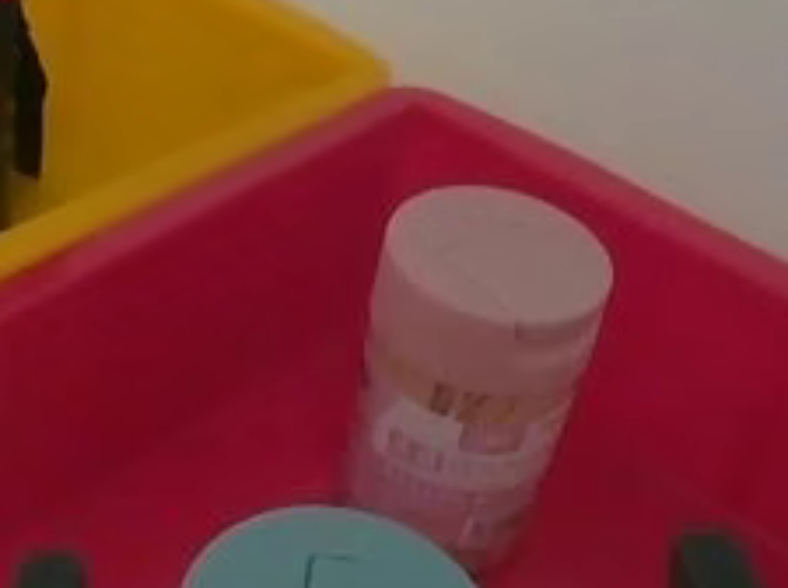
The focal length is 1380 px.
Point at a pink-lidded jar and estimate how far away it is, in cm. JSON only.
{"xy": [495, 285], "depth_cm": 28.2}
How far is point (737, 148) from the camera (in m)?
0.420
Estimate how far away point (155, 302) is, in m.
0.309
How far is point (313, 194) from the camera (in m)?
0.342
